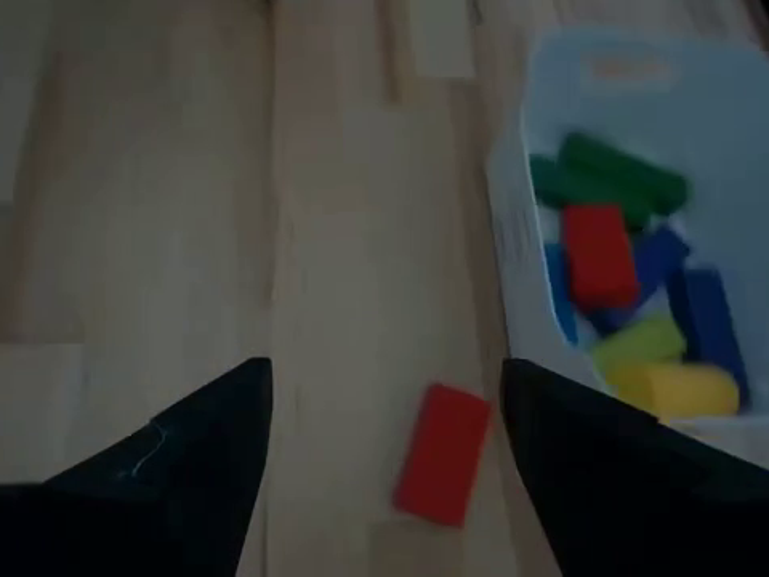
In this photo, the way the blue block seen at (700, 313) must go, left or right, to reach the red block seen at (441, 465) is left.
The red block seen at (441, 465) is the target; the vertical direction the blue block seen at (700, 313) needs to travel in the image is down.
